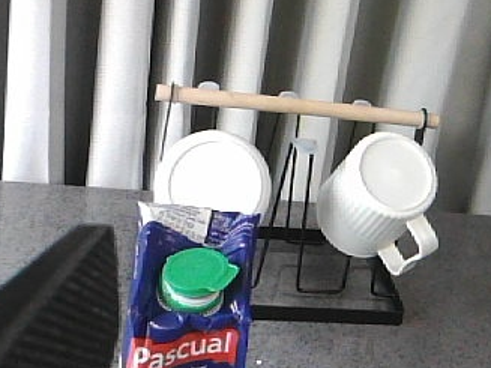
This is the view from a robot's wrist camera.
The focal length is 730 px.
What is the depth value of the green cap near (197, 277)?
Approximately 346 millimeters.
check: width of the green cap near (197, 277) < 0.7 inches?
No.
